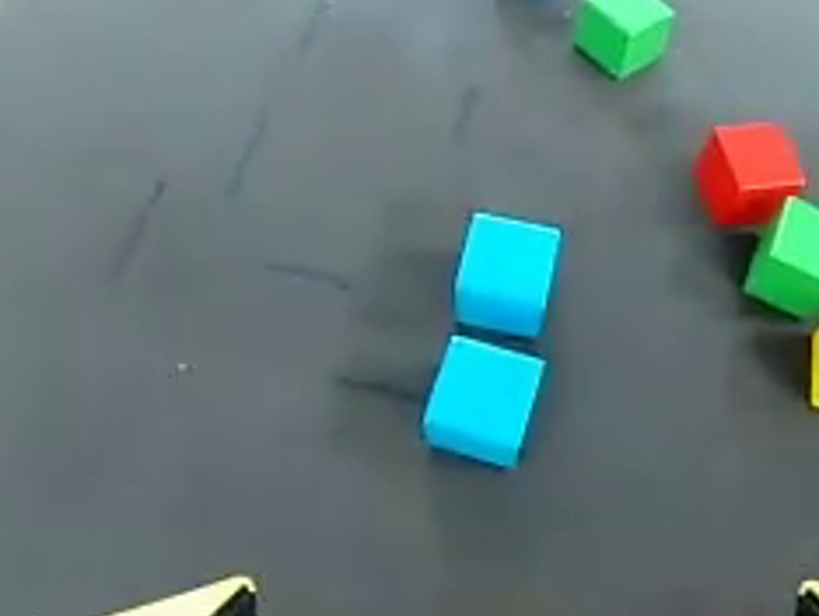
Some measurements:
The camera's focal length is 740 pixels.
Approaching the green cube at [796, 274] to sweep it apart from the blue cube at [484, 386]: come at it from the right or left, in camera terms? left
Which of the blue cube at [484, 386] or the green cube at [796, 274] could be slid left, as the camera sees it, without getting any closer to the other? the blue cube
